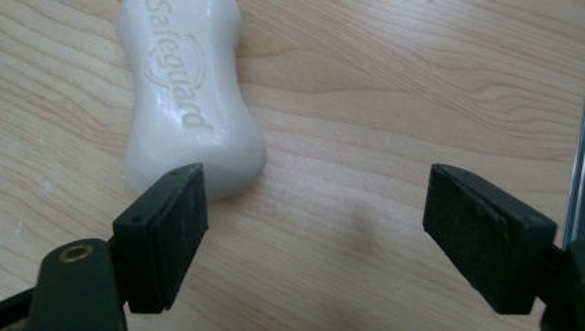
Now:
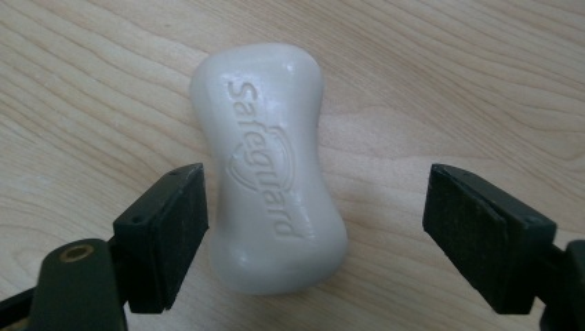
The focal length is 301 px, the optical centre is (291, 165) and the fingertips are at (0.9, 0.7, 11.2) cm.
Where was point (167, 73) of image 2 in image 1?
[102, 24]
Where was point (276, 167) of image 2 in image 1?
[187, 68]
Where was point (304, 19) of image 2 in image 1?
out of view
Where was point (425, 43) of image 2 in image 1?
out of view
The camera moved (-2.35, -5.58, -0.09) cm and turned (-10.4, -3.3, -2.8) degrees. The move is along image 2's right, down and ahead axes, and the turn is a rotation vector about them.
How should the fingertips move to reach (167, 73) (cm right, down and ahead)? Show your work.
In image 1: (102, 24)
Lens distortion: small
With the camera's turn undone = (102, 24) rotated by (10.4, 3.3, 2.8) degrees = (115, -53)
Parallax in y = -53 - 73 = -126 px
Pixels from centre = -53 - 165 = -218 px
Depth = (focal length * move down - pixels from centre * move ahead) / parallax = (301 * (-5.58) - (-218) * (-0.09)) / (-126) = (-1679.58 - 19.62) / (-126) = -1699.2 / (-126) = 13.5 cm
Right of the camera = (x - centre x) * depth / focal length = (167 - 291) * 13.5 / 301 = -5.6 cm
Down from the camera = (y - centre y) * depth / focal length = (73 - 165) * 13.5 / 301 = -4.1 cm
From the fingertips = (right, down, depth) - fingertips = (-5.6, -4.1, 13.5) - (0.9, 0.7, 11.2) = (-6.5, -4.8, 2.3) cm
Between the fingers? no
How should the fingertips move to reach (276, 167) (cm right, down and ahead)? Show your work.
In image 1: (187, 68)
Lens distortion: small
With the camera's turn undone = (187, 68) rotated by (10.4, 3.3, 2.8) degrees = (205, 1)
Parallax in y = 1 - 167 = -166 px
Pixels from centre = 1 - 165 = -164 px
Depth = (focal length * move down - pixels from centre * move ahead) / parallax = (301 * (-5.58) - (-164) * (-0.09)) / (-166) = (-1679.58 - 14.76) / (-166) = -1694.34 / (-166) = 10.2 cm
Right of the camera = (x - centre x) * depth / focal length = (276 - 291) * 10.2 / 301 = -0.5 cm
Down from the camera = (y - centre y) * depth / focal length = (167 - 165) * 10.2 / 301 = 0.1 cm
From the fingertips = (right, down, depth) - fingertips = (-0.5, 0.1, 10.2) - (0.9, 0.7, 11.2) = (-1.4, -0.6, -1.0) cm
Between the fingers? yes
